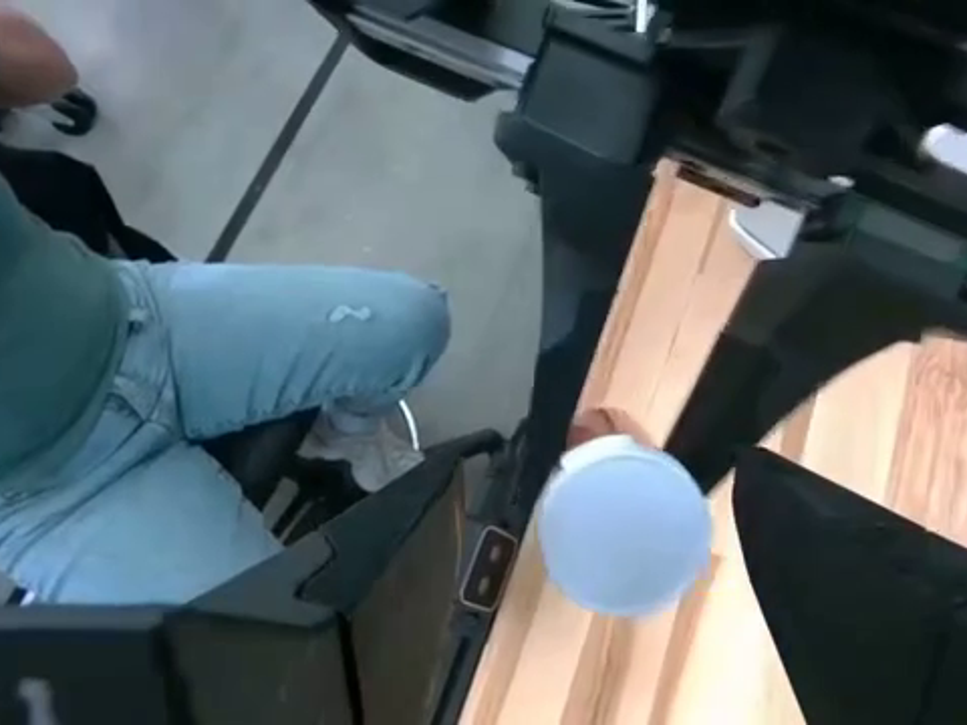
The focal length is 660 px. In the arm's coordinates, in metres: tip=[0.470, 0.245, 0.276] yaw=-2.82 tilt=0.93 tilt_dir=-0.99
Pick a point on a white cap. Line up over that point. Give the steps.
White cap: at (623, 528)
Spot straight below the gripper: (615, 490)
Offset right in the picture ≈ -0.001 m
Offset up in the picture ≈ -0.005 m
Picture right, in the arm's axes = (cos(yaw), sin(yaw)) = (cos(-2.82), sin(-2.82)) = (-0.949, -0.316)
Picture up, in the arm's axes = (-sin(yaw), cos(yaw)) = (0.316, -0.949)
Move = offset right · picture right + offset up · picture up = -0.001 · (-0.949, -0.316) + (-0.005) · (0.316, -0.949) = (-0.001, 0.005) m
Target = tip + move = (0.470, 0.245) + (-0.001, 0.005) = (0.469, 0.250) m
Length of the move = √((-0.001)² + 0.005²) = 0.005 m
Lined up already (within 0.02 m)? 0.005 < 0.02, so yes
